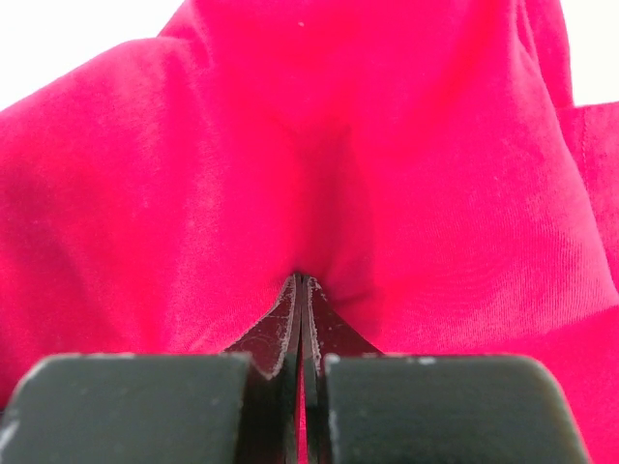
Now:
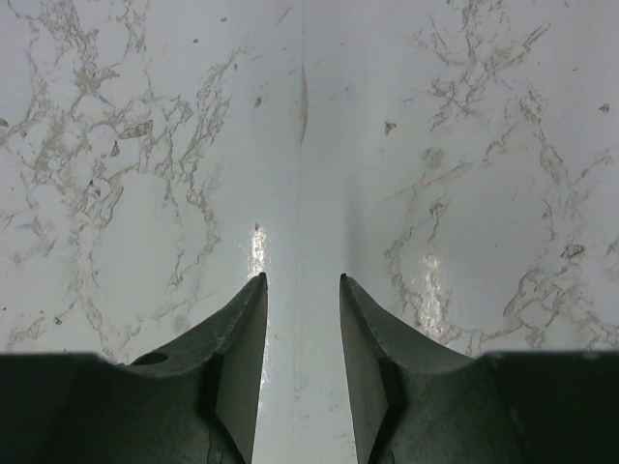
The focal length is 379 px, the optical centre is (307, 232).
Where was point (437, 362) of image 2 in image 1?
on the gripper
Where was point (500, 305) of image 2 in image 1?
out of view
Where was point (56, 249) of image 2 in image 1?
out of view
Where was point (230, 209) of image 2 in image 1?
out of view
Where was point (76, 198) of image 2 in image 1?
out of view
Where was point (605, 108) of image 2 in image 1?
out of view
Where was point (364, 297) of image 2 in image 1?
on the gripper
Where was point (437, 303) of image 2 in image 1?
out of view
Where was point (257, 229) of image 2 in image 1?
out of view
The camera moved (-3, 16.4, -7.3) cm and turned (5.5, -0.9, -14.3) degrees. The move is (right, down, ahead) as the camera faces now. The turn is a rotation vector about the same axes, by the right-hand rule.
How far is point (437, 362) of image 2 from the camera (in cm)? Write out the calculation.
Same point in image 1: it moves with the camera, so can't triangulate
Estimated depth ≈ 7.1 cm
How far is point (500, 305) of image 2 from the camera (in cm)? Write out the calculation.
Same point in image 1: out of view, so can't triangulate
Estimated depth ≈ 22.2 cm
